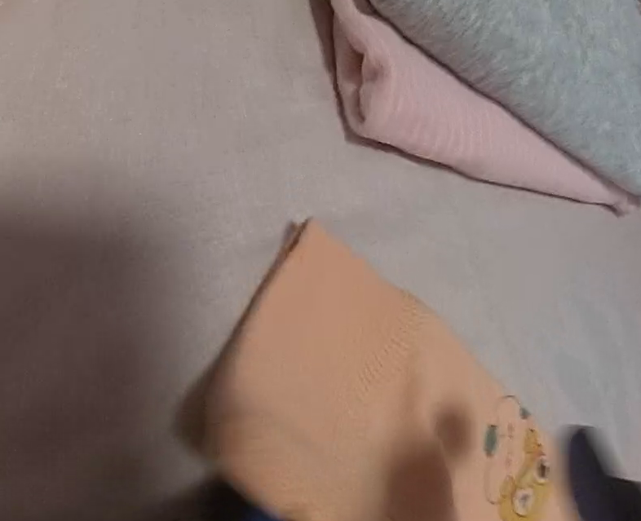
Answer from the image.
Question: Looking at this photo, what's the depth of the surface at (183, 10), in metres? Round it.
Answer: 0.14 m

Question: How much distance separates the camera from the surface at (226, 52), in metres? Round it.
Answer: 0.15 m

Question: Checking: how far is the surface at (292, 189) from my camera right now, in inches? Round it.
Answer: 6 in

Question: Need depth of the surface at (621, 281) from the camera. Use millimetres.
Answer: 265 mm

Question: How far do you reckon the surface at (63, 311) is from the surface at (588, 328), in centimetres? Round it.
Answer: 23 cm

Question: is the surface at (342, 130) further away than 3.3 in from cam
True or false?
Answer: true

